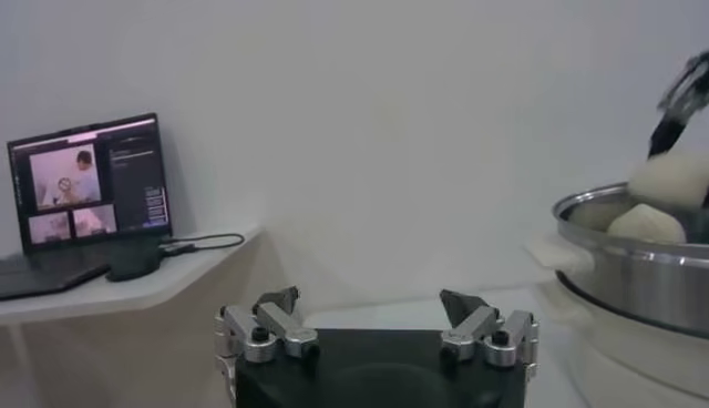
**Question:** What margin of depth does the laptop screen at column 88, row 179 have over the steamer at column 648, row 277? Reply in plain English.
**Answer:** How much farther the laptop screen at column 88, row 179 is than the steamer at column 648, row 277 from the camera: 0.445 m.

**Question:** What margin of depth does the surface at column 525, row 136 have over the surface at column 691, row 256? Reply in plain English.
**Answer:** How much farther the surface at column 525, row 136 is than the surface at column 691, row 256 from the camera: 0.385 m.

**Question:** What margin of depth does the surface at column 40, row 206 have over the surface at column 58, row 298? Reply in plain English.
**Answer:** How much farther the surface at column 40, row 206 is than the surface at column 58, row 298 from the camera: 0.297 m.

